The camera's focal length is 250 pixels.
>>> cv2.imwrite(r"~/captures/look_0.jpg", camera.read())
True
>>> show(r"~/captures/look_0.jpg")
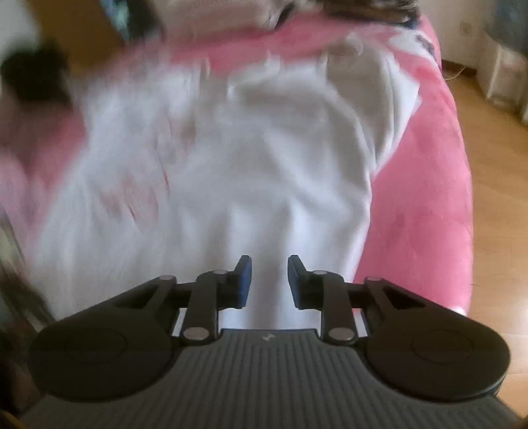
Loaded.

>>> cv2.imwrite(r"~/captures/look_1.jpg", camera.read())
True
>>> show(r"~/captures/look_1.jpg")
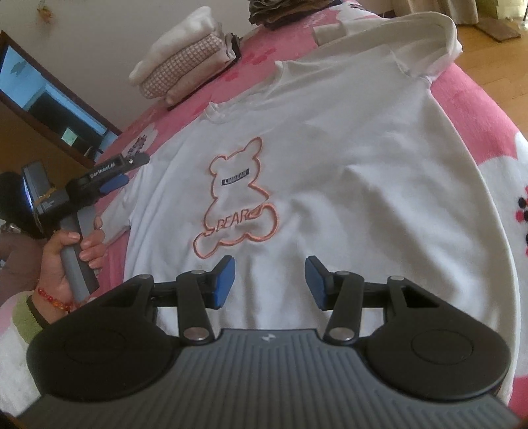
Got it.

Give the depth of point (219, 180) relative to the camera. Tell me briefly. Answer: Maybe 15 inches.
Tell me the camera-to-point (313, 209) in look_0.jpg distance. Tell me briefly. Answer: Around 7 inches.
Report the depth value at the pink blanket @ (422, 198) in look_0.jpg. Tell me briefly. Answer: Around 6 inches.
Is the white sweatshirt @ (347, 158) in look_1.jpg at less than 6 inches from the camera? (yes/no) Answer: no
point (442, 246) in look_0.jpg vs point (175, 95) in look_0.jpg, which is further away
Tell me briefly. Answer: That's point (175, 95) in look_0.jpg.
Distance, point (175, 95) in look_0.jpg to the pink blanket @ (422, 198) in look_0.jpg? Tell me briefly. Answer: approx 11 inches
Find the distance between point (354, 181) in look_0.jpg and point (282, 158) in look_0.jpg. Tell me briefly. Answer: ~2 inches
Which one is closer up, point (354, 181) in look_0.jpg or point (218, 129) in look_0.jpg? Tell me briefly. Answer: Point (354, 181) in look_0.jpg is nearer the lens.
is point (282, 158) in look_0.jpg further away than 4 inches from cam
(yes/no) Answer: yes
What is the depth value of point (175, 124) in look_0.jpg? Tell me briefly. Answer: That's 9 inches.
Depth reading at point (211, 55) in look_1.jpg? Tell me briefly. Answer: The camera is 23 inches from point (211, 55) in look_1.jpg.
